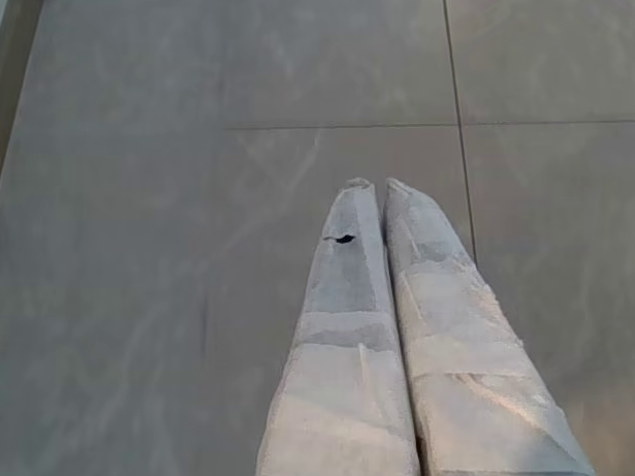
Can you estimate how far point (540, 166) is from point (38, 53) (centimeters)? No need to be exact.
It comes to 72 cm.
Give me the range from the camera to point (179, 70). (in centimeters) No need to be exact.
95 cm or so.
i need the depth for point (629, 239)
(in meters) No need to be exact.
It's 0.81 m away.
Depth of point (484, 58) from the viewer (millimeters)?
I'd estimate 944 mm.
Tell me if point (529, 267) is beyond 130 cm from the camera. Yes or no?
no
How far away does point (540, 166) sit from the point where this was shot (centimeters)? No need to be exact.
Roughly 86 cm from the viewpoint.
